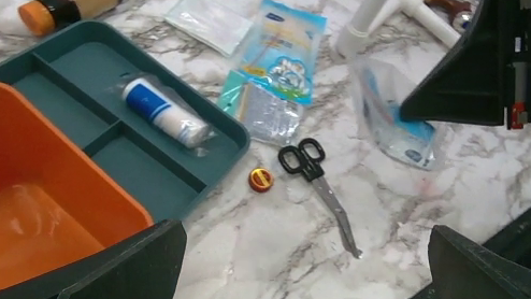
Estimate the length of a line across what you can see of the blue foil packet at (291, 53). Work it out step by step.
Real size ≈ 8.9 cm
Endpoints: (247, 39), (315, 61)
Size in the image = sqrt((315 - 247)^2 + (61 - 39)^2) = 71 px
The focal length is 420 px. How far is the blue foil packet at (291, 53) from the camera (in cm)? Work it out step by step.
Depth = focal length * real size / size in the image = 420 * 8.9 / 71 = 52.6 cm
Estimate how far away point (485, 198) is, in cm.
57.3
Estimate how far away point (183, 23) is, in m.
0.50
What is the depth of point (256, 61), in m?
0.51
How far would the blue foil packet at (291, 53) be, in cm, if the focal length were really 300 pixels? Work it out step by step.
Depth = focal length * real size / size in the image = 300 * 8.9 / 71 = 37.6 cm
